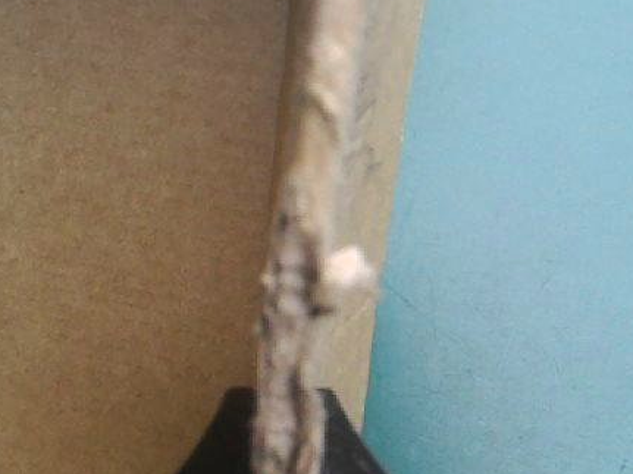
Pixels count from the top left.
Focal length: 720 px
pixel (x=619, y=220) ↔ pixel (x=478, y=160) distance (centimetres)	7.8
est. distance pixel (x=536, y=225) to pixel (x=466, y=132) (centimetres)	6.3
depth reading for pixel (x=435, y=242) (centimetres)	39.4
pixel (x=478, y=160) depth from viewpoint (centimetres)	40.4
